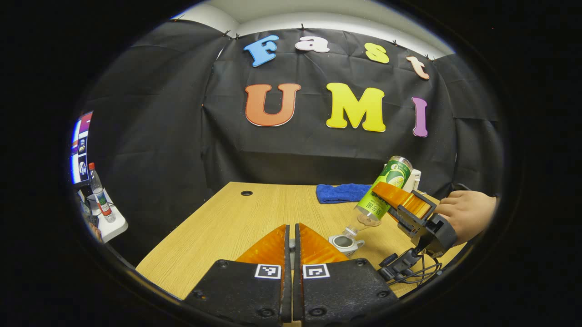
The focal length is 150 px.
From the lens, the spot at column 179, row 96 is about 496 millimeters away.
The spot at column 215, row 72 sits deeper in the scene than the spot at column 325, row 203, by 99 millimeters.
Between the spot at column 179, row 96 and the worktop at pixel column 218, row 222, the distance is 706 millimeters.
The direct distance between the spot at column 176, row 228 and the spot at column 215, row 72 works out to 946 millimeters.
The worktop at pixel column 218, row 222 has a depth from the camera of 365 millimeters.
distance from the spot at column 228, row 200 to the spot at column 313, row 208 is roughly 327 millimeters
In camera coordinates, the spot at column 313, row 208 has a depth of 498 millimeters.
